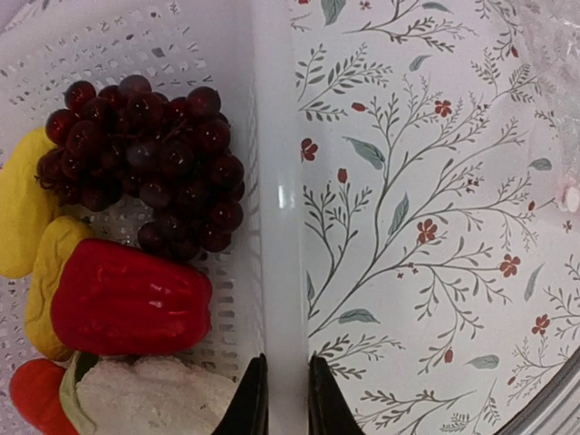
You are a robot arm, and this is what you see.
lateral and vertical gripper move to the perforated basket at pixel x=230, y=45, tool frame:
left by 4 centimeters and up by 11 centimeters
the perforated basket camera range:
21 centimeters
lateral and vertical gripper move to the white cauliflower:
left by 6 centimeters and down by 5 centimeters
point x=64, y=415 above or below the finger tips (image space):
below
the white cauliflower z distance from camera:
12 centimeters
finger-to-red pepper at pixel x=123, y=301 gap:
9 centimeters
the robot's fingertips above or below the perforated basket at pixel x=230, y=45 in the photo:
below
